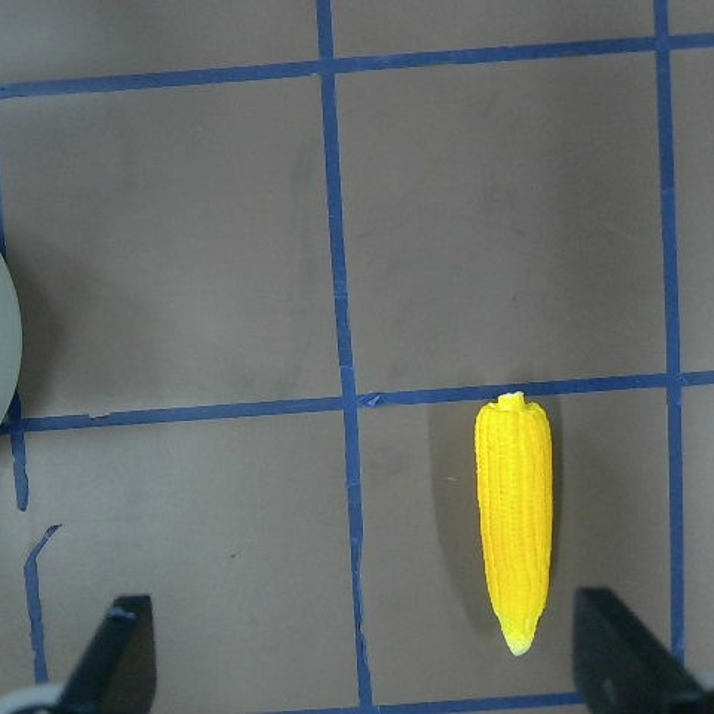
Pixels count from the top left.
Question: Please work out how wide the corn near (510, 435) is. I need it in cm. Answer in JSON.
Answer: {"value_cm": 4.6}

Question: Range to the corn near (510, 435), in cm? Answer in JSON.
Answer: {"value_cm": 46.1}

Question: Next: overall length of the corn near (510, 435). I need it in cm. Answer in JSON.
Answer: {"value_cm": 18.8}

